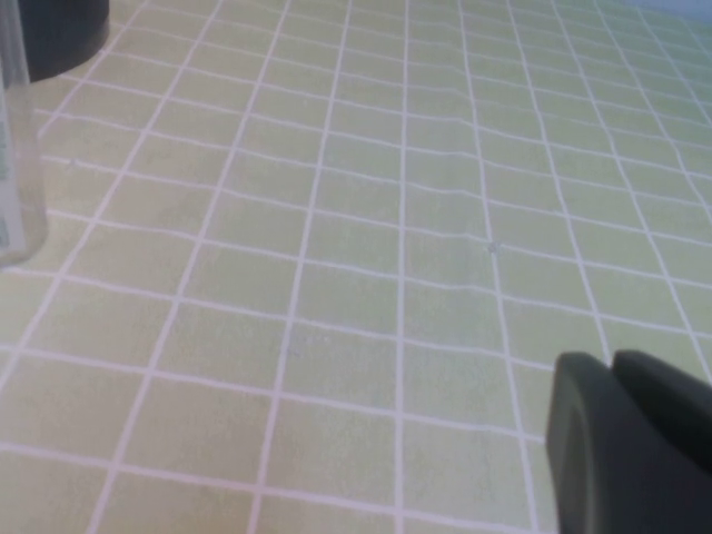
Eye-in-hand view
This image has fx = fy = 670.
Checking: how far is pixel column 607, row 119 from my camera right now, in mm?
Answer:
About 566 mm
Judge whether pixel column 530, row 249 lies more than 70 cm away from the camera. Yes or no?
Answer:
No
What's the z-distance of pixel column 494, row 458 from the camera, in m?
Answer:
About 0.294 m
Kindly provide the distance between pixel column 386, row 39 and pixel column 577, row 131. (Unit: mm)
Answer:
About 190 mm
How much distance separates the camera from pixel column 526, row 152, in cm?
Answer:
About 50.3 cm
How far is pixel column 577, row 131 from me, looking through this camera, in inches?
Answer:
About 21.3 in
